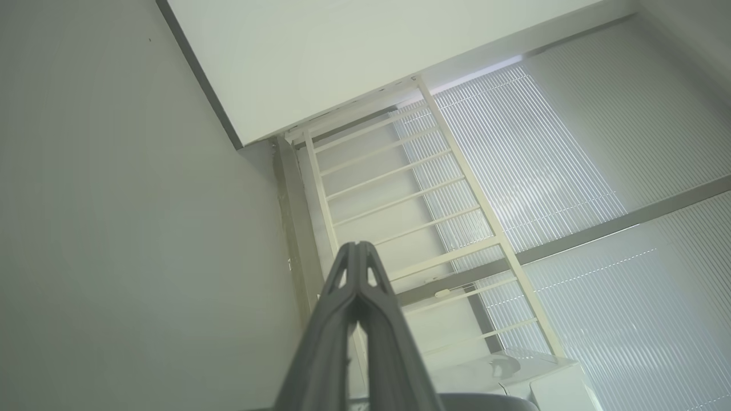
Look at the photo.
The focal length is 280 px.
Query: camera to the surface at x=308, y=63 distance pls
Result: About 47.1 in.
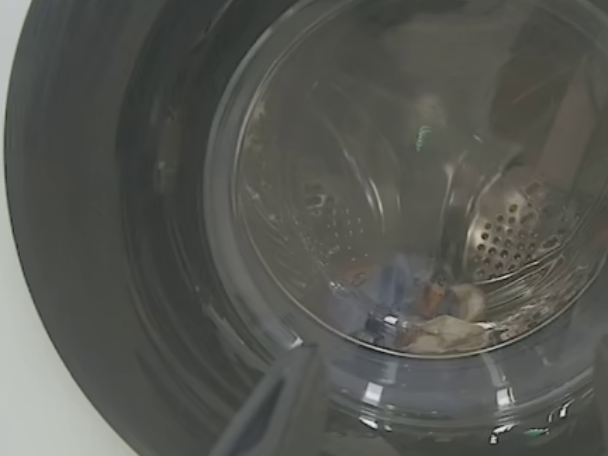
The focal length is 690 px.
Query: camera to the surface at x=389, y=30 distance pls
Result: About 15.2 in.
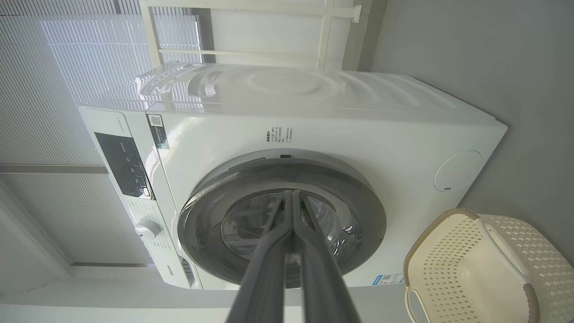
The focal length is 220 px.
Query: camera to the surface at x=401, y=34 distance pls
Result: About 31.8 in.
